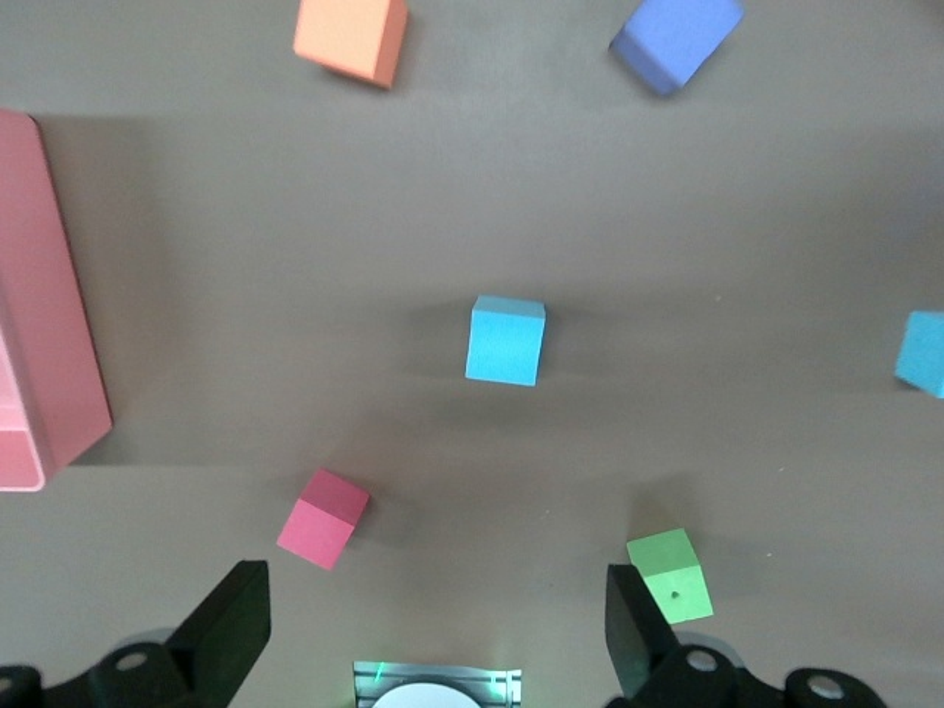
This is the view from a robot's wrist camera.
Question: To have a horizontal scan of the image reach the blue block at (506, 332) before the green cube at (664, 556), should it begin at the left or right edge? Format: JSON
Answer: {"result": "left"}

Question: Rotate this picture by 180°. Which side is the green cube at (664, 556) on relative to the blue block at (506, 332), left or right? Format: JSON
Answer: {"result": "left"}

